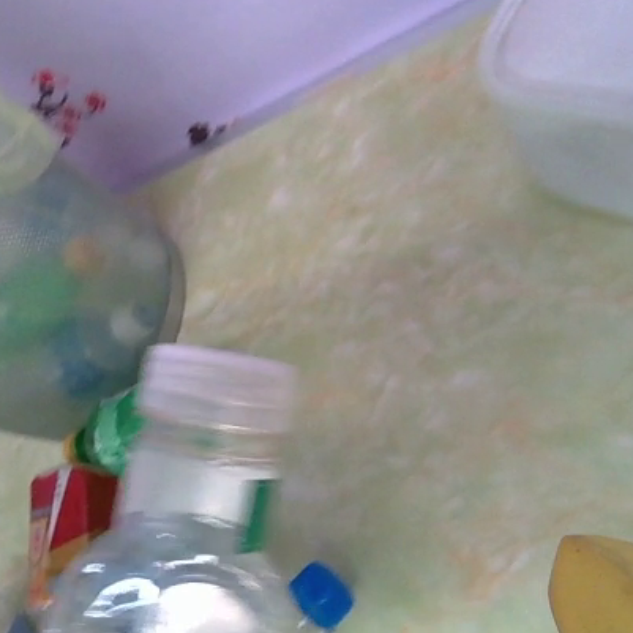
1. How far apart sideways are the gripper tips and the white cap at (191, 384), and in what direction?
left: 0.5 in
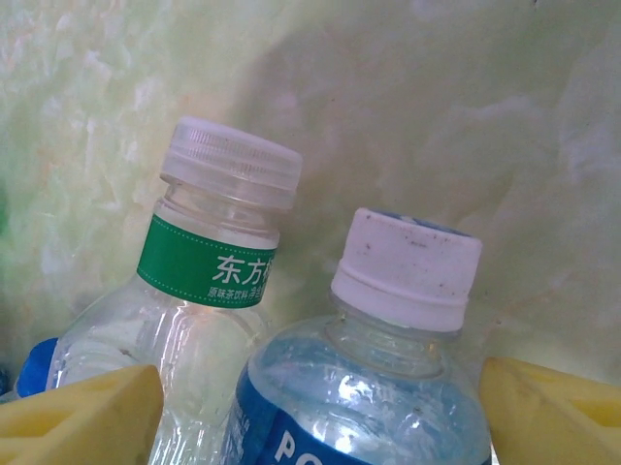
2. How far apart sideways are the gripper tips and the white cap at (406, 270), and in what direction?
right: 0.7 in
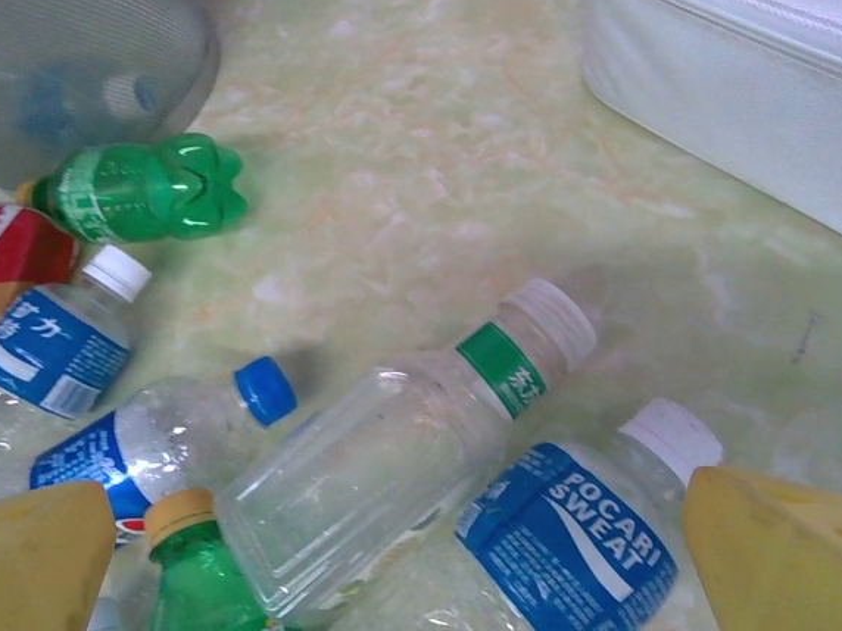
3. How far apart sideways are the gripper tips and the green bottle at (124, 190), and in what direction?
left: 5.9 in
